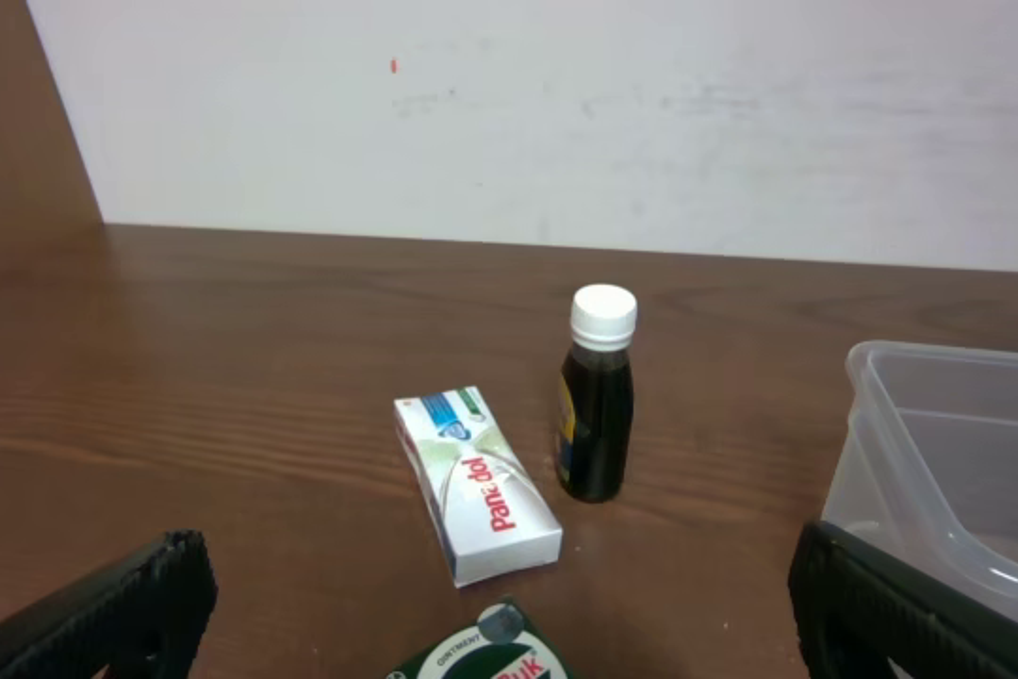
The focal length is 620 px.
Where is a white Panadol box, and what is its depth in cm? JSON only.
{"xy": [492, 519], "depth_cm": 27.6}
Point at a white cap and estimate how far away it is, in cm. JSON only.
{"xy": [606, 302], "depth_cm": 27.7}
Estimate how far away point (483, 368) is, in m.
0.43
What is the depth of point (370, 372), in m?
0.43
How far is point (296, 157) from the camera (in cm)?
58.1
